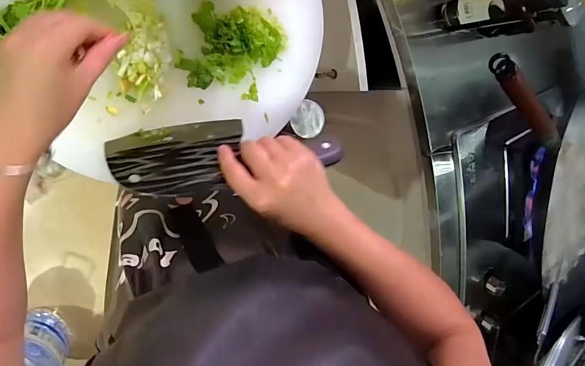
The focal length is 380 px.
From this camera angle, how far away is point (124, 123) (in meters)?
0.391

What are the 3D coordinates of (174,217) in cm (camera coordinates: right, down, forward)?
(-15.5, 4.6, 48.6)

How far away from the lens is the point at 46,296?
1124 millimetres

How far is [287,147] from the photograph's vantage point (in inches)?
14.12

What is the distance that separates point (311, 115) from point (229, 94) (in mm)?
125

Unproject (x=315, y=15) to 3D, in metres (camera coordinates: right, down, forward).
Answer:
(0.040, -0.203, 0.446)

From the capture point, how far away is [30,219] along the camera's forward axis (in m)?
0.997

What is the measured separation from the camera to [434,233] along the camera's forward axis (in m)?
0.629

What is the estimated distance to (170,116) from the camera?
412 mm

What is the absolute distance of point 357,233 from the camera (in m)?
0.375

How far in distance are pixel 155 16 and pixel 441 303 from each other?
16.71 inches

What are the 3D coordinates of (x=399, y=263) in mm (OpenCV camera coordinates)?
(112, 78, 374)

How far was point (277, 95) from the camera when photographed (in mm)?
453

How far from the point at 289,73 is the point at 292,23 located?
2.45 inches

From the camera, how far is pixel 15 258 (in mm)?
242
